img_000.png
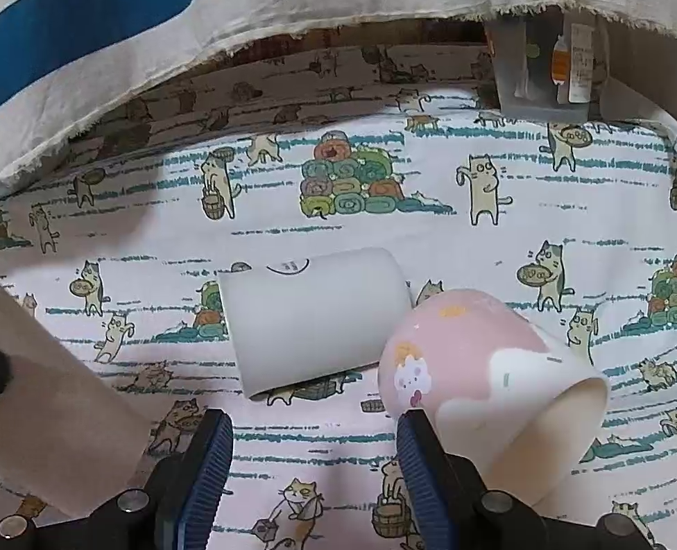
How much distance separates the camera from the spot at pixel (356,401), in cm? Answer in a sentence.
The spot at pixel (356,401) is at a depth of 25.0 centimeters.

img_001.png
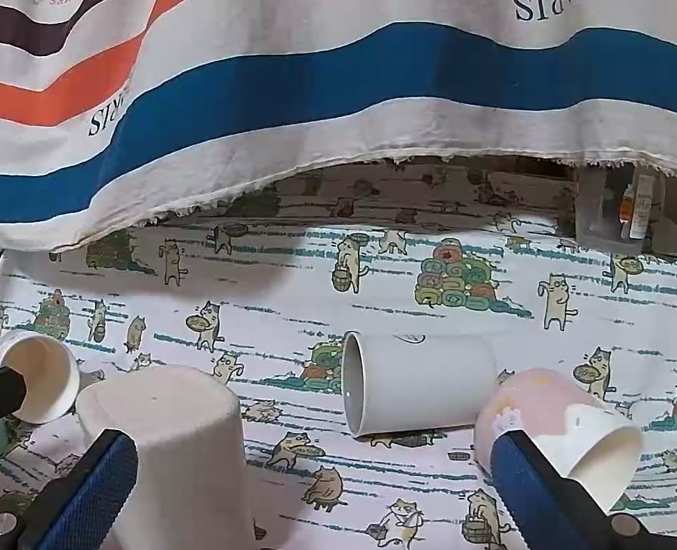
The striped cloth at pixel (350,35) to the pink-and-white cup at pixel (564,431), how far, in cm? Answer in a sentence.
The segment joining the striped cloth at pixel (350,35) and the pink-and-white cup at pixel (564,431) has a length of 33.2 centimeters.

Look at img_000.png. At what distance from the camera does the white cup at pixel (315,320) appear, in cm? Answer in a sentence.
The white cup at pixel (315,320) appears at a camera distance of 23.6 centimeters.

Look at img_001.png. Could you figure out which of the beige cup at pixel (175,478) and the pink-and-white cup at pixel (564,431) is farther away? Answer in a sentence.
Out of the beige cup at pixel (175,478) and the pink-and-white cup at pixel (564,431), the one further from the camera is the pink-and-white cup.

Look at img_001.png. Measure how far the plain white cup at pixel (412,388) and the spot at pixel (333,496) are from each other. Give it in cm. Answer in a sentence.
Taking depth into account, the plain white cup at pixel (412,388) and the spot at pixel (333,496) are 9.2 centimeters apart.

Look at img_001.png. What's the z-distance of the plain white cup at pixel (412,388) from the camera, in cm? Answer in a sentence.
The range from the camera to the plain white cup at pixel (412,388) is 28.7 centimeters.

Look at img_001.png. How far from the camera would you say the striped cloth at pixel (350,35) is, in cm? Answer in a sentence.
Along the camera's viewing axis, the striped cloth at pixel (350,35) is 32.3 centimeters out.

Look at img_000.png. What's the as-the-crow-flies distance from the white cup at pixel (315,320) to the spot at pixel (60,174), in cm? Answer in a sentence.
Going straight from the white cup at pixel (315,320) to the spot at pixel (60,174) covers 29.6 centimeters.

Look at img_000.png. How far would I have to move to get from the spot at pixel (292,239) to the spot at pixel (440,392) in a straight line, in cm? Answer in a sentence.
In the real scene, the spot at pixel (292,239) and the spot at pixel (440,392) are separated by 18.7 centimeters, point to point.

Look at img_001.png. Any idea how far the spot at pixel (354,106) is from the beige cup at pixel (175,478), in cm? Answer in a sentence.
The segment joining the spot at pixel (354,106) and the beige cup at pixel (175,478) has a length of 30.3 centimeters.

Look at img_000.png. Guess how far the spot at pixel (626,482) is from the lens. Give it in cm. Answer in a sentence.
From the lens, the spot at pixel (626,482) is about 16.6 centimeters away.

